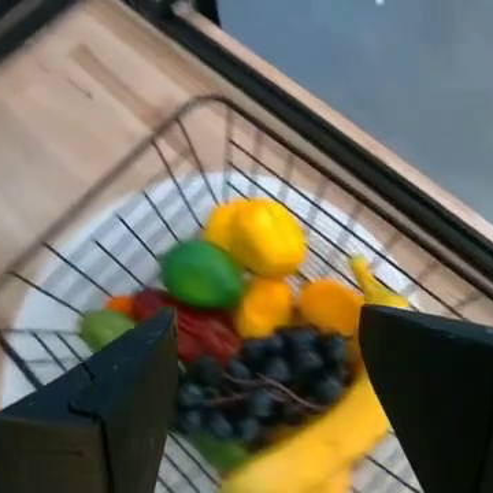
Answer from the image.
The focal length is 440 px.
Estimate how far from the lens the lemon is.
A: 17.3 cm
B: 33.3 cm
B
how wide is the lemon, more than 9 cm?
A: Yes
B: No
B
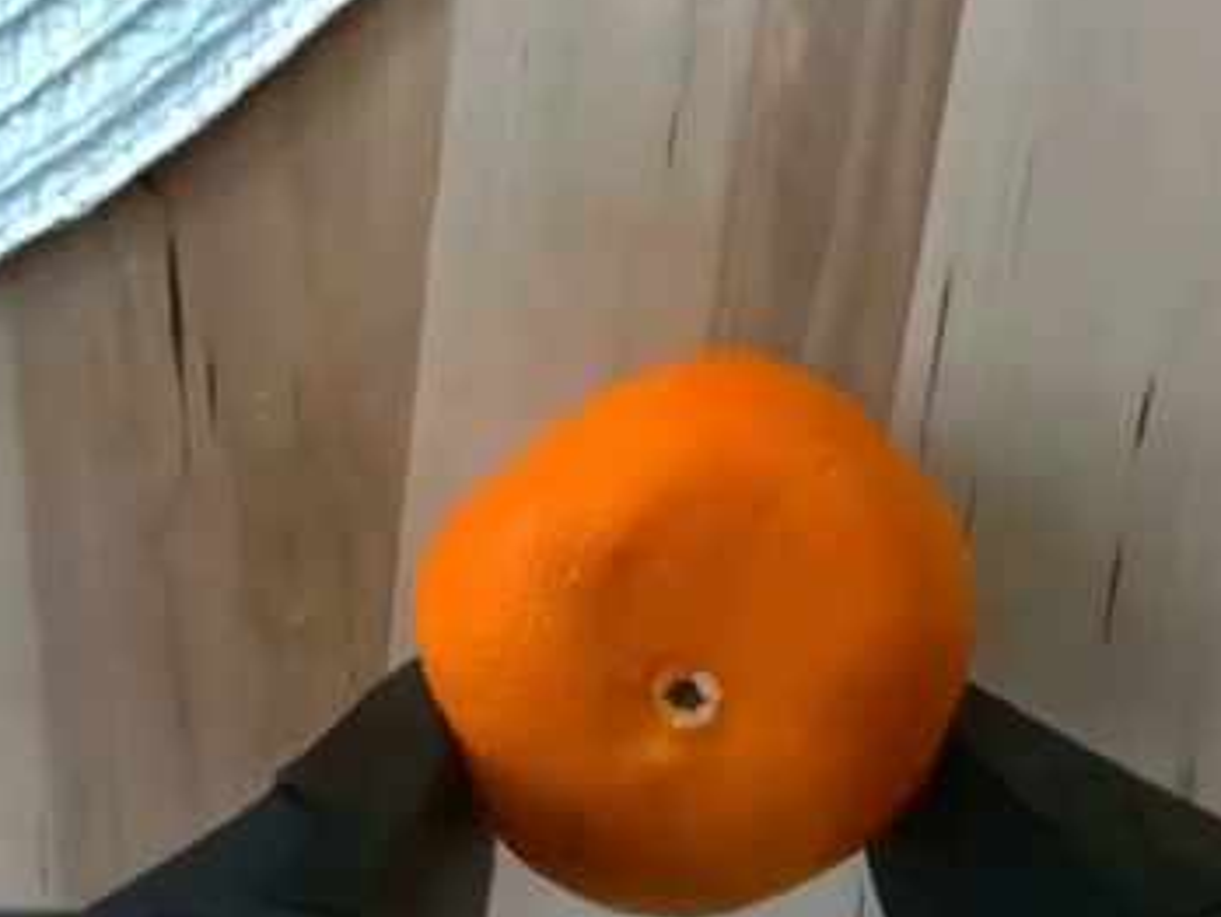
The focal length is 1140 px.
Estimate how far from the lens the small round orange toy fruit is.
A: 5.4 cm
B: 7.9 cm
B
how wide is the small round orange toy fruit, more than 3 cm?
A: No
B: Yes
B
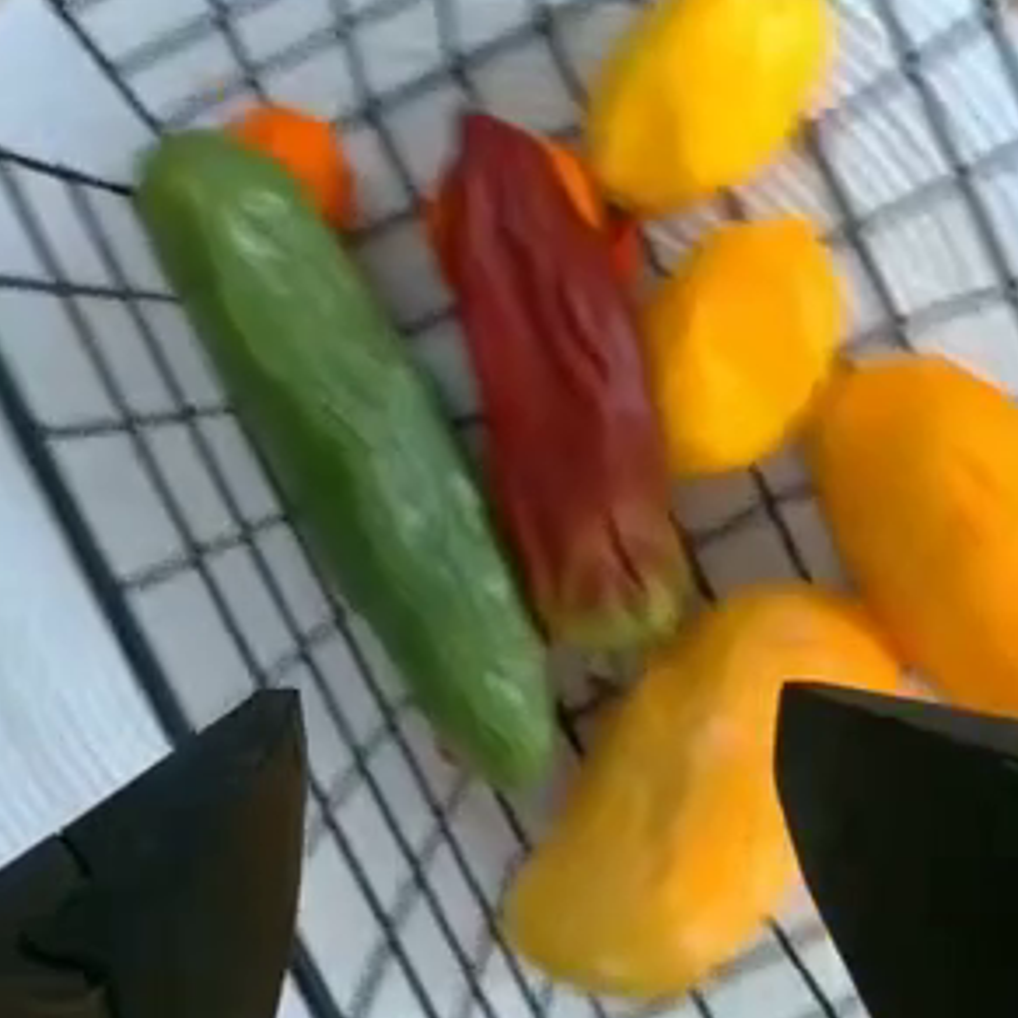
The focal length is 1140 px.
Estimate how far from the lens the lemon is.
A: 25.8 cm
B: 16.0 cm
A
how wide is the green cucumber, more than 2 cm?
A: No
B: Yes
B
